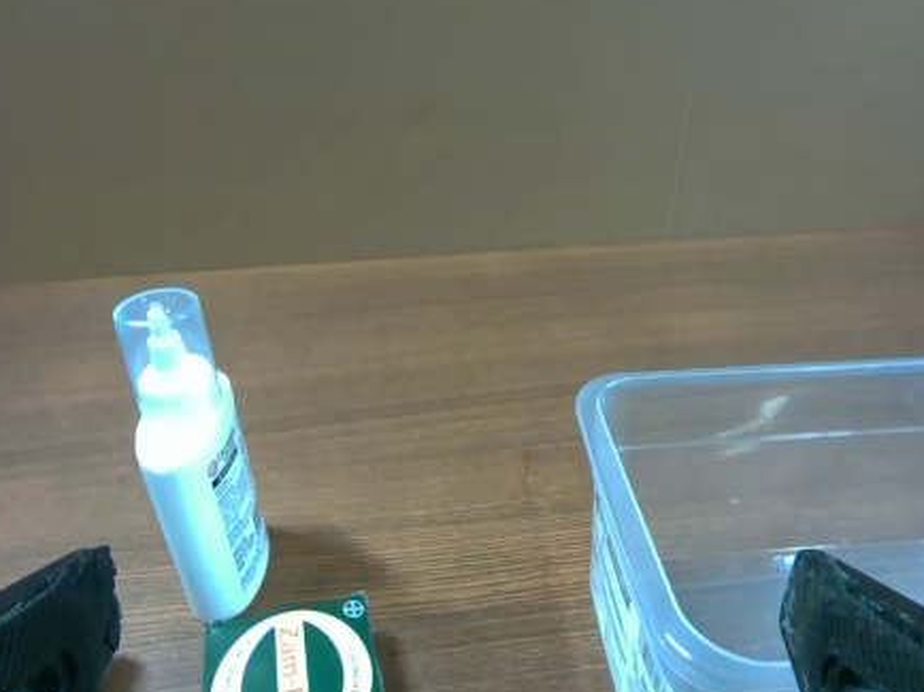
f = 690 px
the container near column 886, row 463 from gripper fingertips: 11.1 inches.
lateral gap from the fingertips to the small green-labelled box near column 290, row 667: 2.3 inches to the left.
the small green-labelled box near column 290, row 667 approach-axis distance ahead of gripper: 3.8 inches.
